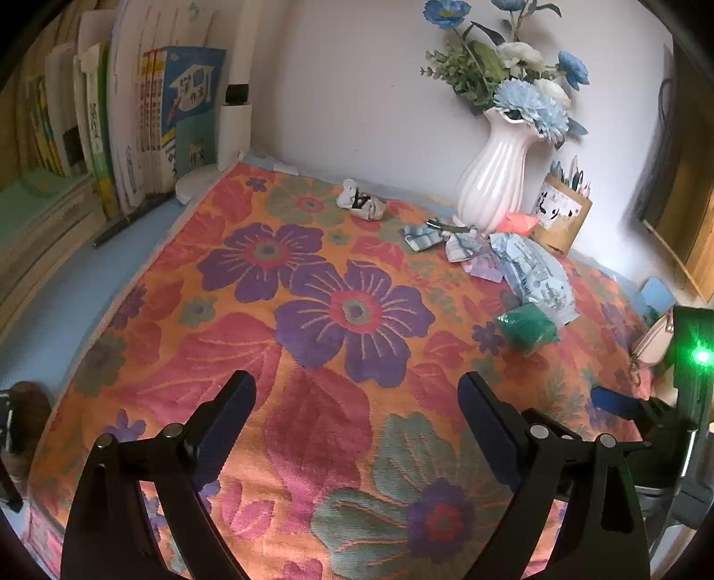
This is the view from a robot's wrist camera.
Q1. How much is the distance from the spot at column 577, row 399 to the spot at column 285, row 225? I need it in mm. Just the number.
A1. 322

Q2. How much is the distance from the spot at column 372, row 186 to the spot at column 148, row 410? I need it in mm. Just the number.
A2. 379

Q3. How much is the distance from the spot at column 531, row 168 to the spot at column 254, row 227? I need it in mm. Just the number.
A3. 447

